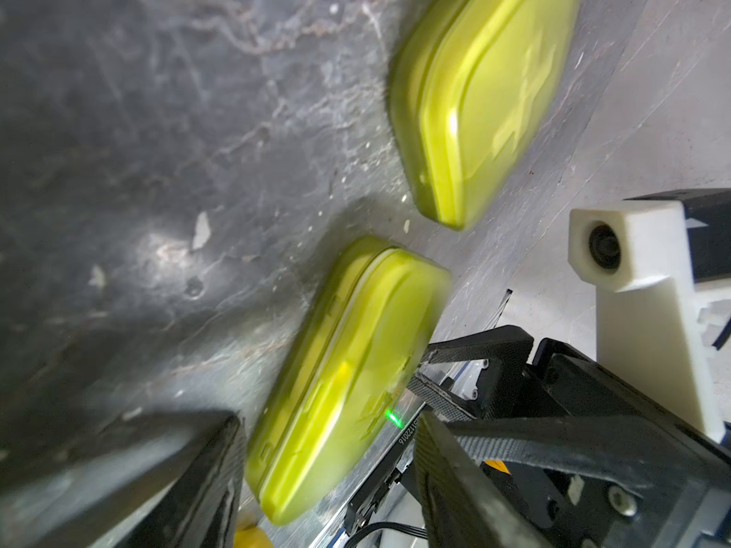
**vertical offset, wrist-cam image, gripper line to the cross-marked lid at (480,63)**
Up: 0.094 metres.

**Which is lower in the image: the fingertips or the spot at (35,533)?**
The spot at (35,533).

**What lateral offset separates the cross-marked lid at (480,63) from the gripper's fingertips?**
Right: 0.034 metres.

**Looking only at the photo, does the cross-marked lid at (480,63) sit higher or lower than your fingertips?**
Higher.

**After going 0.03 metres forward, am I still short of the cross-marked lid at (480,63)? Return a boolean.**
False

